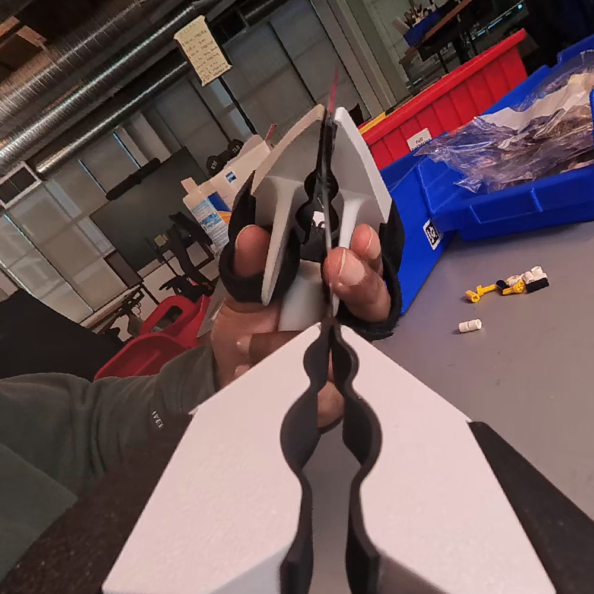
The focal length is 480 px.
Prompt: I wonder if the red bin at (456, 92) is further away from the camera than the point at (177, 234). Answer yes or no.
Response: no

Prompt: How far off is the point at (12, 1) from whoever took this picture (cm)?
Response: By my estimate, the point at (12, 1) is 345.4cm from the camera.

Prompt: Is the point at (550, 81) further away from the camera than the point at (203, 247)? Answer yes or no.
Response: no

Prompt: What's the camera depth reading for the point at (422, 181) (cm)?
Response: The point at (422, 181) appears at a camera distance of 54.6cm.

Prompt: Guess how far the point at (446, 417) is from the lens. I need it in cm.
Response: The point at (446, 417) lies at roughly 9.1cm from the camera.

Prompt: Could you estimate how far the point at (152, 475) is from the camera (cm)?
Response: The distance from the camera to the point at (152, 475) is 8.1cm.

